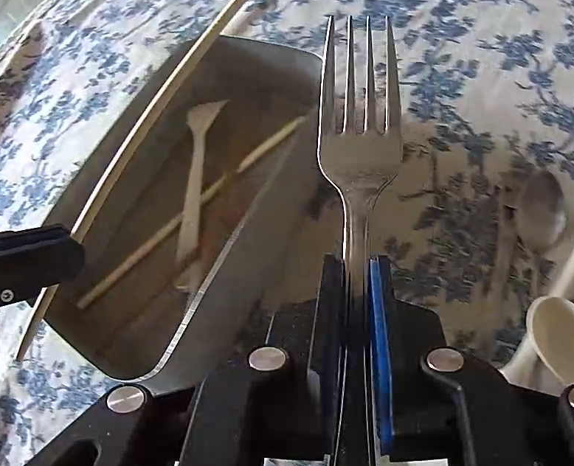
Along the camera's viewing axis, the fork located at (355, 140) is 5 in out.
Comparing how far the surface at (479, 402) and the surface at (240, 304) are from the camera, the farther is the surface at (240, 304).
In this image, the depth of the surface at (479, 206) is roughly 9 in.
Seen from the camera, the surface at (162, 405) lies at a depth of 3 in.
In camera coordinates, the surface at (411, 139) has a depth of 11 in.
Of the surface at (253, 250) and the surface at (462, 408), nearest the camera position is the surface at (462, 408).
